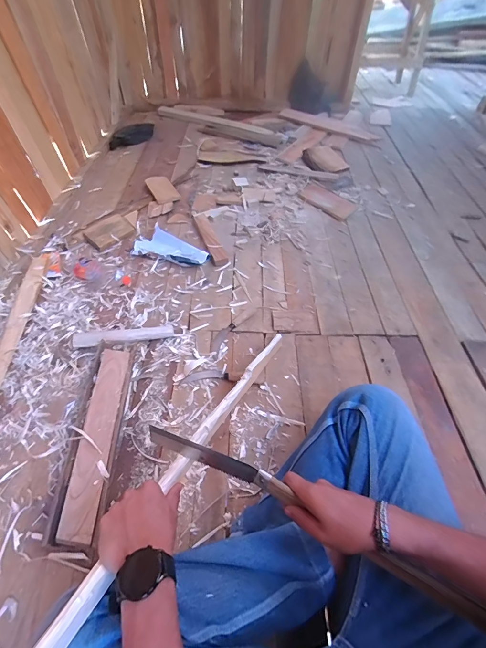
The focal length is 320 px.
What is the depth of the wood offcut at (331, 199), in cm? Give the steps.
Edge pixels: (303, 188), (351, 215)
Actual size ~ 23.4 cm
Apparent size = sqrt((351 - 303)**2 + (215 - 188)**2) = 55 px
Depth = focal length * actual size / apparent size = 320 * 23.4 / 55 = 136.1 cm
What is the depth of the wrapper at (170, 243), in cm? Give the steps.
Edge pixels: (134, 241), (209, 256)
Actual size ~ 25.7 cm
Apparent size = sqrt((209 - 134)**2 + (256 - 241)**2) = 76 px
Depth = focal length * actual size / apparent size = 320 * 25.7 / 76 = 108.2 cm
